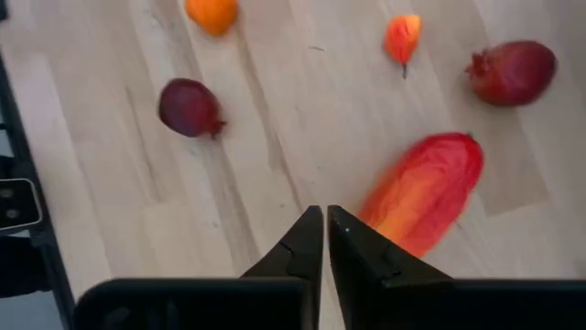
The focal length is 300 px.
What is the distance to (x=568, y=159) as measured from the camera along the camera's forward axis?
227 millimetres

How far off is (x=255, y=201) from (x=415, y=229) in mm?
130

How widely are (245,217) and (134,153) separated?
11.9 cm

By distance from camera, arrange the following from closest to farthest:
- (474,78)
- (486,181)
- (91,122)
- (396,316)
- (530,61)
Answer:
(396,316) → (530,61) → (474,78) → (486,181) → (91,122)

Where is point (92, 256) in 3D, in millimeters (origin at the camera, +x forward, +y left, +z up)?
(272, 187, -83)

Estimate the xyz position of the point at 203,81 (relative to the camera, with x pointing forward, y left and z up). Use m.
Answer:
(0.261, 0.080, 0.075)

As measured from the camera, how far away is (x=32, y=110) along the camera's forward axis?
0.28m

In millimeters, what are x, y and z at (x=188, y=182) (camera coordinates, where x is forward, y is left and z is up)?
(261, 94, -15)

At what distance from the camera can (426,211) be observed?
7.36 inches

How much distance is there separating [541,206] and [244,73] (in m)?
0.26

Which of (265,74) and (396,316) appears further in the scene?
(265,74)

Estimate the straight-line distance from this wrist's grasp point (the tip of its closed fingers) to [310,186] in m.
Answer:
0.14

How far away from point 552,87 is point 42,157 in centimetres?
44.7

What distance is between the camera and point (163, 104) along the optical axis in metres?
0.22

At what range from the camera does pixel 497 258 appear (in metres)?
0.23

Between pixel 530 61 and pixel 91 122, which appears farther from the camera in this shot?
pixel 91 122

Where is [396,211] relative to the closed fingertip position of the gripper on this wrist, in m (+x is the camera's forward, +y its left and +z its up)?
(0.082, -0.056, -0.011)

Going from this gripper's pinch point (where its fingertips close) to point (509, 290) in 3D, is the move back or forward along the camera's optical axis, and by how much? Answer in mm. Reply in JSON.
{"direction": "back", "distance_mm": 75}

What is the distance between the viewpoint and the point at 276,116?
253mm

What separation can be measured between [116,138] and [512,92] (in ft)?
1.05

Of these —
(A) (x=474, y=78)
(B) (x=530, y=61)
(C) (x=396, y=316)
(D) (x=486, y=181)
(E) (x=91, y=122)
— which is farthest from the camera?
(E) (x=91, y=122)

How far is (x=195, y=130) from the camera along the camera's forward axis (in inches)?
9.08

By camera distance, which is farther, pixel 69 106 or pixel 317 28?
pixel 69 106

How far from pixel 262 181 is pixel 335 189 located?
62 mm

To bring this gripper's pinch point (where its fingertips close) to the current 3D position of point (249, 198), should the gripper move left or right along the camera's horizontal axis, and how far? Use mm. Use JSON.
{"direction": "left", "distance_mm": 49}

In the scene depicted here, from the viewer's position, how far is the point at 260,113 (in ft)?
0.84

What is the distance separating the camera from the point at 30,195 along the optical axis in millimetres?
264
